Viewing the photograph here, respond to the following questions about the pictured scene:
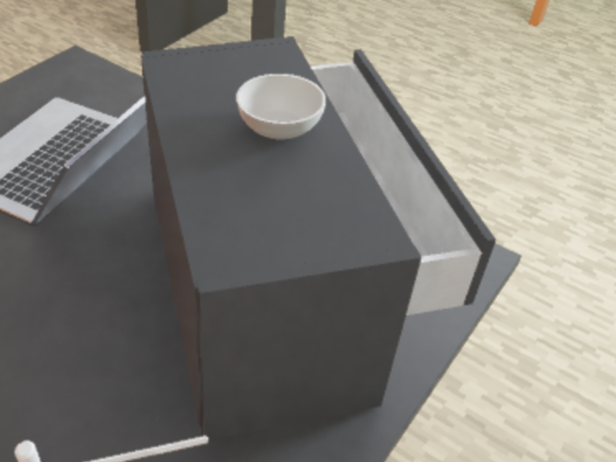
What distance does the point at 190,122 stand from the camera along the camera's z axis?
882mm

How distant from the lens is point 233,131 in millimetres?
876

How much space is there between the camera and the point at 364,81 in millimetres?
1057

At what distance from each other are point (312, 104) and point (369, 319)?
0.29 metres

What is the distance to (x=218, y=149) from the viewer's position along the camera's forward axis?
0.85m

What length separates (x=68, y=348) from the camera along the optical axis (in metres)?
0.95

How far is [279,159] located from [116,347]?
0.37 m

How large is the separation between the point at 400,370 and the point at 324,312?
268 mm

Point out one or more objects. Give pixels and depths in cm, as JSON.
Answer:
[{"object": "laptop", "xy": [40, 157], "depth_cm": 122.5}, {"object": "bowl", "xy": [281, 104], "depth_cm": 90.8}]

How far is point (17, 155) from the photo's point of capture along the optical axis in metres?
1.23

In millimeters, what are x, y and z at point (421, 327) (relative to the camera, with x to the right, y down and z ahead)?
(162, 138, 1040)

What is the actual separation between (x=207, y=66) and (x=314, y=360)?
0.45 metres

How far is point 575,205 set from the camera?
2557mm

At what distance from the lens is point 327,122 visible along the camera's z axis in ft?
2.96

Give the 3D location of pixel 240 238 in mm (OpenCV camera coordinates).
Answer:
(-74, 7, 739)
